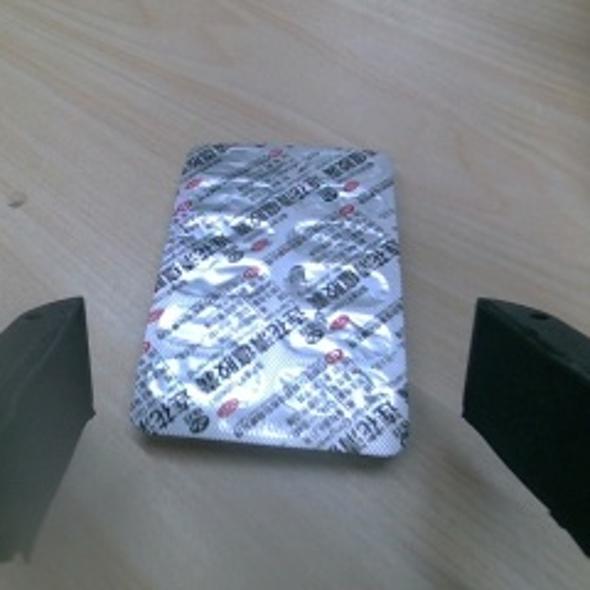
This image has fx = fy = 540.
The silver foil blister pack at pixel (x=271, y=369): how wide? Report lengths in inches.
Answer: Approximately 2.2 inches.
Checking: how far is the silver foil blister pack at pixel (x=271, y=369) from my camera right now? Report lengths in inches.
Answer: Approximately 4.5 inches.
